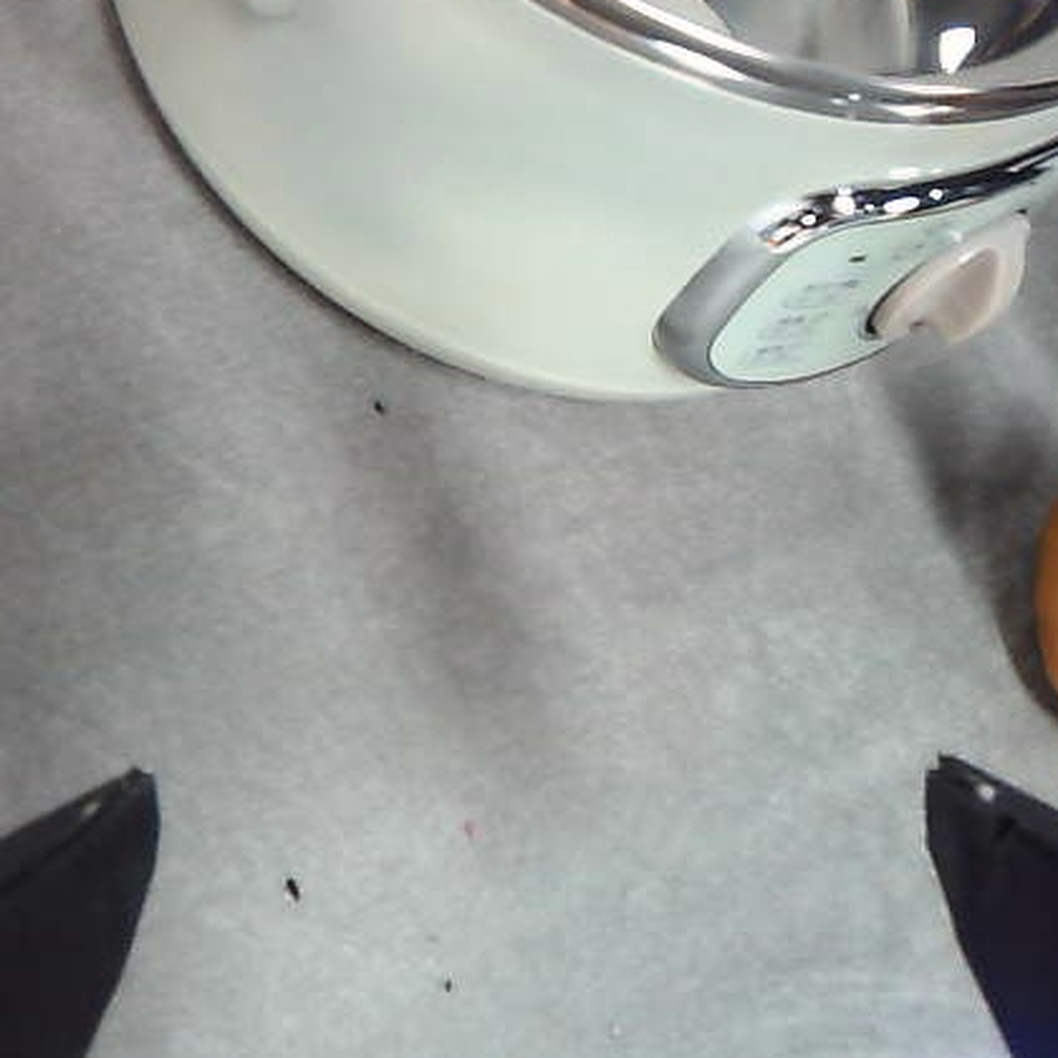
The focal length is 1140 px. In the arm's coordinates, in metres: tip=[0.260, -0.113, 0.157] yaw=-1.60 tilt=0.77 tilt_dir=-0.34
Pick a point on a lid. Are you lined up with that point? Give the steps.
Lid: pixel (690, 18)
Going straight down, the gripper lands at: (365, 908)
Error right in the image ≈ 0.026 m
Error up in the image ≈ 0.130 m
Image right, in the arm's axes = (cos(yaw), sin(yaw)) = (cos(-1.60), sin(-1.60)) = (-0.029, -1.000)
Image up, in the arm's axes = (-sin(yaw), cos(yaw)) = (1.000, -0.029)
Move = error right × image right + error up × image up = 0.026 × (-0.029, -1.000) + 0.130 × (1.000, -0.029) = (0.129, -0.030) m
Target = tip + move = (0.260, -0.113) + (0.129, -0.030) = (0.389, -0.143) m
Length of the move = √(0.129² + (-0.030)²) = 0.132 m
Lined up (within 0.02 m)? 0.132 ≥ 0.02, so no
